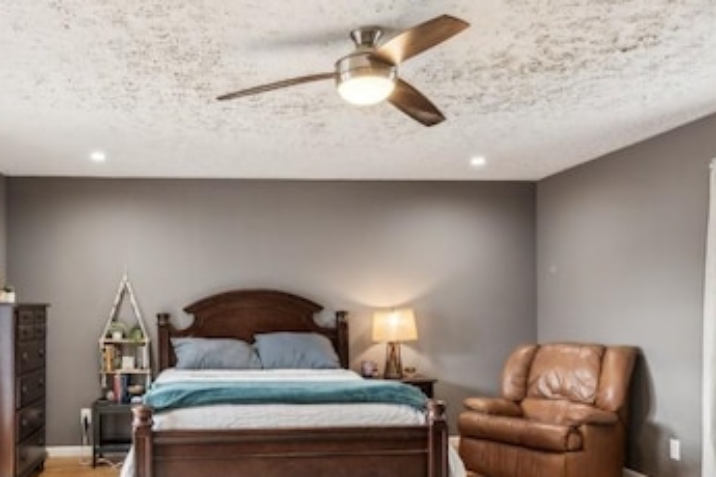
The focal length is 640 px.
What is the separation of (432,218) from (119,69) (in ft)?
11.6

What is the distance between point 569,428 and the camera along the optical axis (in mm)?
4208

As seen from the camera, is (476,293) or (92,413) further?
(476,293)

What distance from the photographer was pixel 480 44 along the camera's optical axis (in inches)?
121

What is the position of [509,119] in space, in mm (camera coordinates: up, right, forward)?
(731, 925, 4281)

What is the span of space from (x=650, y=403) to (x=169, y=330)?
376 cm

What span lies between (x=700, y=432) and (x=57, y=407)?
486 centimetres

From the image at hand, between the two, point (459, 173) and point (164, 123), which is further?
point (459, 173)

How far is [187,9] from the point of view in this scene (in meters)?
2.55

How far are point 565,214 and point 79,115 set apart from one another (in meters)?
4.07

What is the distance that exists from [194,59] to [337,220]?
2948mm

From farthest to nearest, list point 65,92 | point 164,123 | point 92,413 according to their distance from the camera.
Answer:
point 92,413 → point 164,123 → point 65,92

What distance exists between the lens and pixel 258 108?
3811mm

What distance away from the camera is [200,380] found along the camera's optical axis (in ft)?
14.4

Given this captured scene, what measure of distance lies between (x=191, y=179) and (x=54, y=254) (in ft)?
4.48

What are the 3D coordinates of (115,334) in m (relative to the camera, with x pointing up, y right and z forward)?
(-0.83, -2.10, 5.22)

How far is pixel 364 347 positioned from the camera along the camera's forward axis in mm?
5779

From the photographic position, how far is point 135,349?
17.4 feet

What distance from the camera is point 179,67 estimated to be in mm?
3133

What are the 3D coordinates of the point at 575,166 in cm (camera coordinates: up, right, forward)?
(57, 179, 573)

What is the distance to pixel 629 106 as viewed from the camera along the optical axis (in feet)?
13.5

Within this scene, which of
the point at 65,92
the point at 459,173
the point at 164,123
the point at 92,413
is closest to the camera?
the point at 65,92

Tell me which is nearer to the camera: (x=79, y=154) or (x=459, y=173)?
(x=79, y=154)
